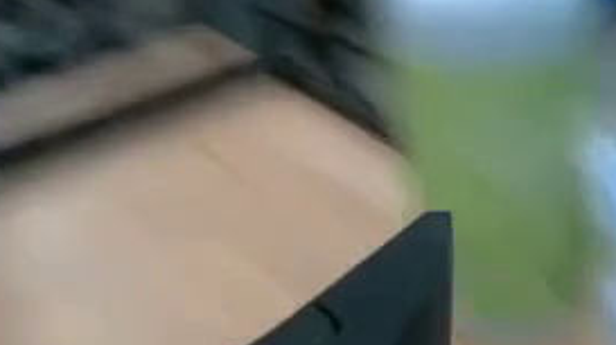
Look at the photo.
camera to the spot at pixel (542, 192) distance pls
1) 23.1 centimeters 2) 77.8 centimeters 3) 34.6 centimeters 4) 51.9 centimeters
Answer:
3
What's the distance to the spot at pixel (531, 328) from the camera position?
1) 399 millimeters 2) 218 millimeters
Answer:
1
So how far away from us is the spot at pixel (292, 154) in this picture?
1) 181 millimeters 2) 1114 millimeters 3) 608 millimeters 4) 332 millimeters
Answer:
3
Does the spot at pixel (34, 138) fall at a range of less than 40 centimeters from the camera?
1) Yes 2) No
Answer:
2
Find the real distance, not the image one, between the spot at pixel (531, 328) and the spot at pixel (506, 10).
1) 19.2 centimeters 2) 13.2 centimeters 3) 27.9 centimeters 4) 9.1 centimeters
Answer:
1
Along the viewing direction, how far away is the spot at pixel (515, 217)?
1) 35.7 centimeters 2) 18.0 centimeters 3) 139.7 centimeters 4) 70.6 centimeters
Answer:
1
